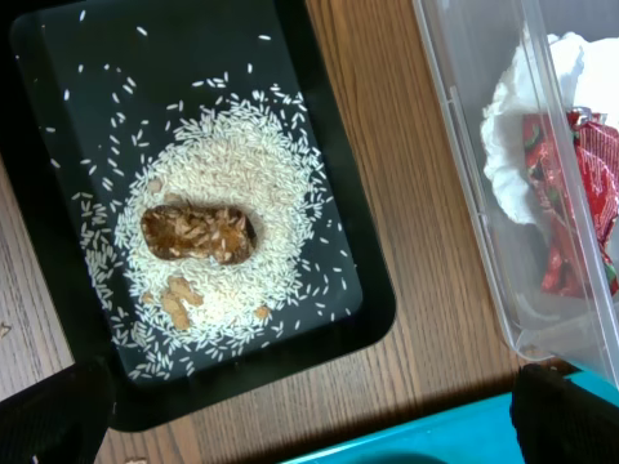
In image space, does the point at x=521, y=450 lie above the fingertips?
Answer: No.
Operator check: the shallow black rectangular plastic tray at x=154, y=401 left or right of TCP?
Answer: Left.
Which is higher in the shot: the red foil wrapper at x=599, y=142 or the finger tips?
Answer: The red foil wrapper at x=599, y=142.
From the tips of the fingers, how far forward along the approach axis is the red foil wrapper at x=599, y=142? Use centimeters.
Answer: 18.9 cm.
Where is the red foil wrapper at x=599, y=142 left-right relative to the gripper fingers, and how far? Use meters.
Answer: Right 0.179 m.
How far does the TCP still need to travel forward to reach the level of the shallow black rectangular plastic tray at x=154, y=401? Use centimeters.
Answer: 12.1 cm.
